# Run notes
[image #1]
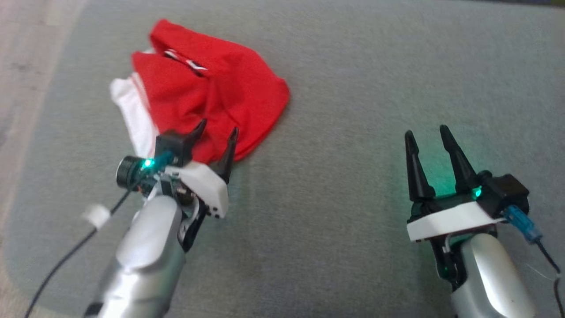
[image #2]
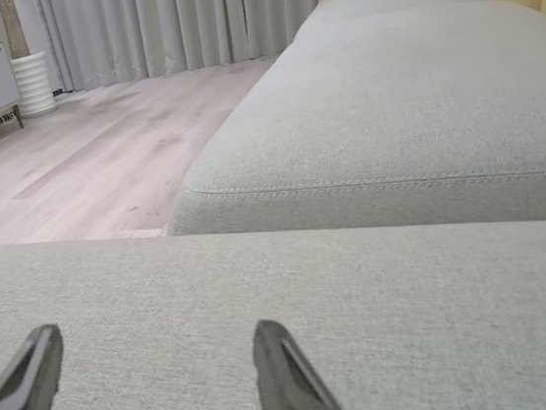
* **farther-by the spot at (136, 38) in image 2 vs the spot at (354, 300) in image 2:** 331.8 cm
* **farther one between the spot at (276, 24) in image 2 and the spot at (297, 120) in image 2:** the spot at (276, 24) in image 2
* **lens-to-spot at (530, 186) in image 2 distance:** 47.6 cm
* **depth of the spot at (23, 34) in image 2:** 301.6 cm
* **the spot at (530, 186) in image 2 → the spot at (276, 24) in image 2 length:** 317.7 cm
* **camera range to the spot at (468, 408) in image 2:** 16.9 cm
